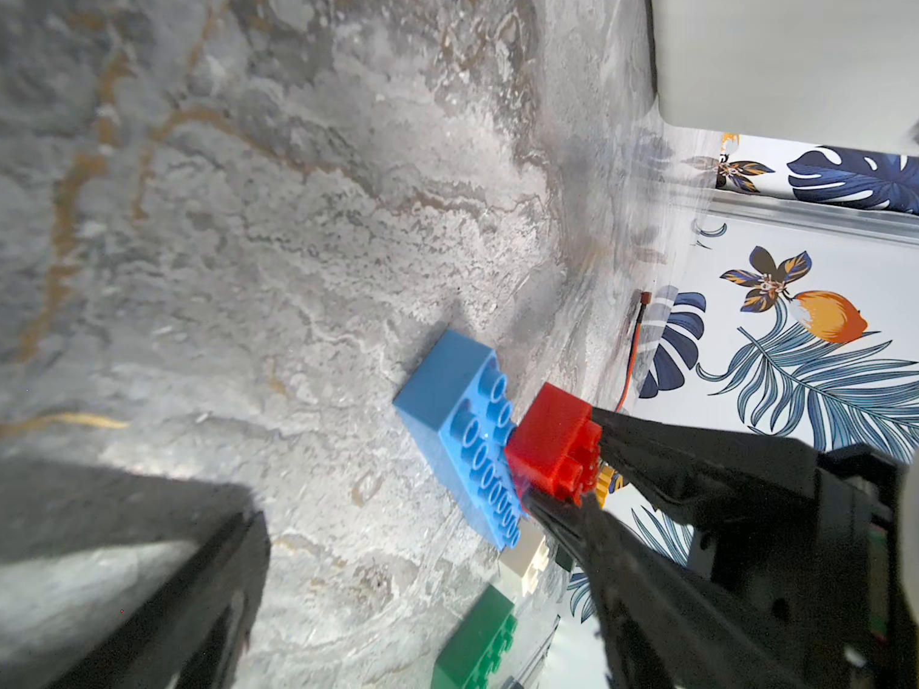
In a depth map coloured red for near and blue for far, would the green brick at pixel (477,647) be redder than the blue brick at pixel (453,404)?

no

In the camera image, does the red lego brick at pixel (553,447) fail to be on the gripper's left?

yes

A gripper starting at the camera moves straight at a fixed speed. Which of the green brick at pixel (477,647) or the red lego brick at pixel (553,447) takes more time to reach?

the green brick

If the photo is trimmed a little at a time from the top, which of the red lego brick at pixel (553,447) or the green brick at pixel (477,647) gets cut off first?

the red lego brick

